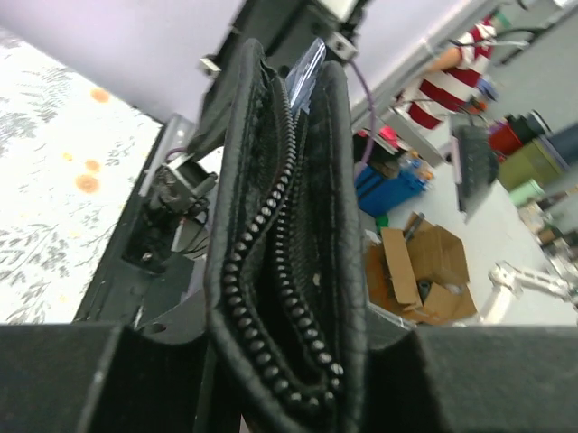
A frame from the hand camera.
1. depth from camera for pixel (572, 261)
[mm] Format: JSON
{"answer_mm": 1940}
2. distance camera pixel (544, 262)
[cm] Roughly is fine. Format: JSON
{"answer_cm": 195}
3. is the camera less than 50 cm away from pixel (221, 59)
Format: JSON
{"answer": true}
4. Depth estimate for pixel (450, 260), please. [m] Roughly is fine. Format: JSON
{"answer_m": 2.11}
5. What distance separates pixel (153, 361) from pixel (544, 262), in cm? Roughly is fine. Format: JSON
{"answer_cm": 243}
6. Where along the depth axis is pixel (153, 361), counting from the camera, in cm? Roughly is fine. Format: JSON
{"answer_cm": 3}
